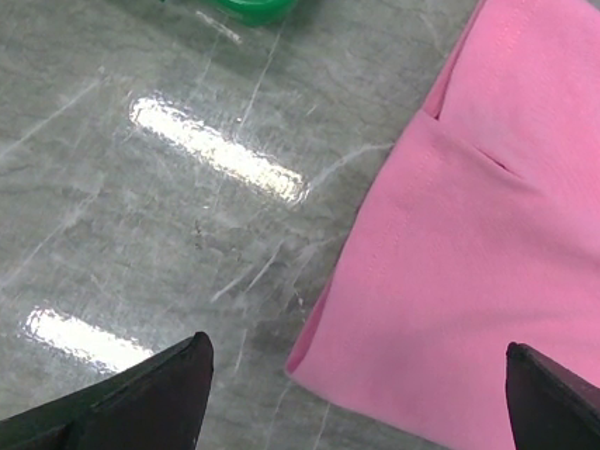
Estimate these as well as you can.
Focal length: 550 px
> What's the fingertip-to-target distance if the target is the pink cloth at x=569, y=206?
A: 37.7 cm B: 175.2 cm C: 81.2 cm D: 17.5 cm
D
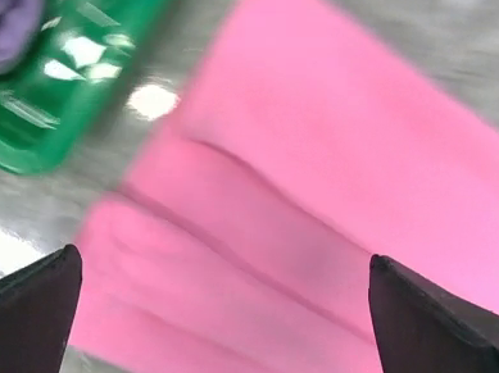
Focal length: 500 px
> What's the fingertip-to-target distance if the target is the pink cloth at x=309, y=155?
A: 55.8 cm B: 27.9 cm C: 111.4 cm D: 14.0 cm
D
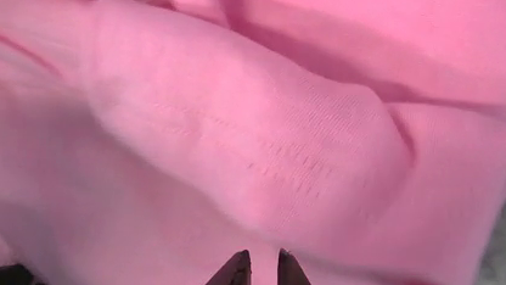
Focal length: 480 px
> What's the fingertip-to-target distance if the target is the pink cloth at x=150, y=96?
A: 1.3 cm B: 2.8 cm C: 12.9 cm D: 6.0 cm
D
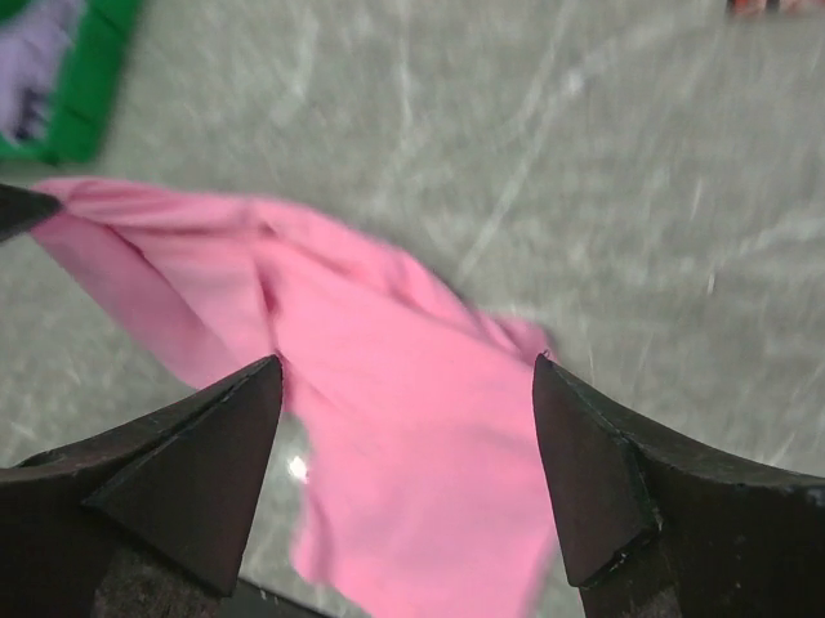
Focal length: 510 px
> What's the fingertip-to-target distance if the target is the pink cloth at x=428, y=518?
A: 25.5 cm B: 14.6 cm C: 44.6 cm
A
